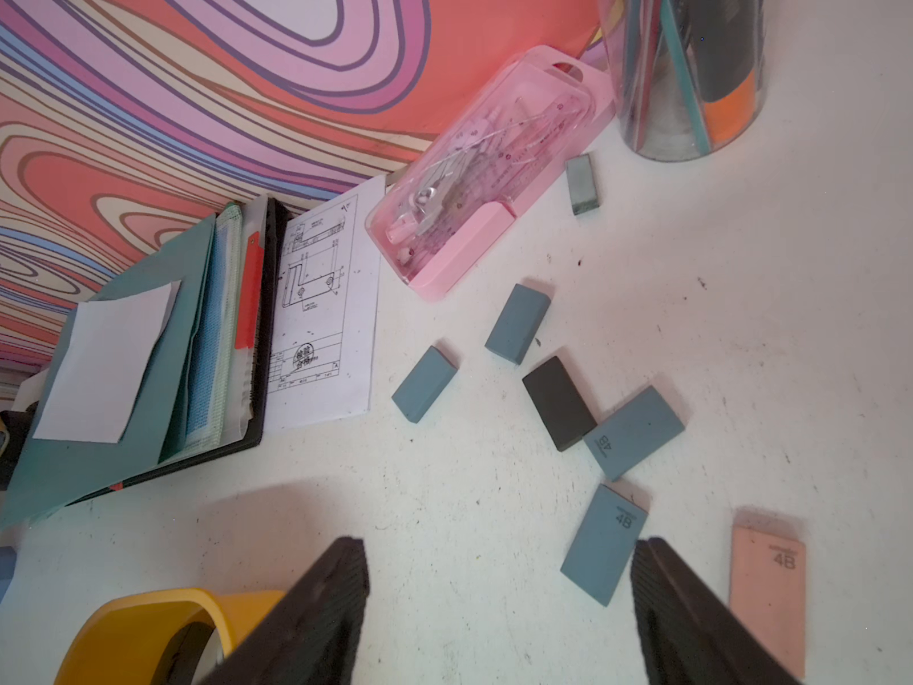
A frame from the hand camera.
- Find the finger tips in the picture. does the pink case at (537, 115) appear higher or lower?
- higher
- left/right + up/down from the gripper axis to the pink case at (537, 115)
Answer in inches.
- 0.8 inches right, then 4.0 inches up
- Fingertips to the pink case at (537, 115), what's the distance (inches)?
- 11.3 inches
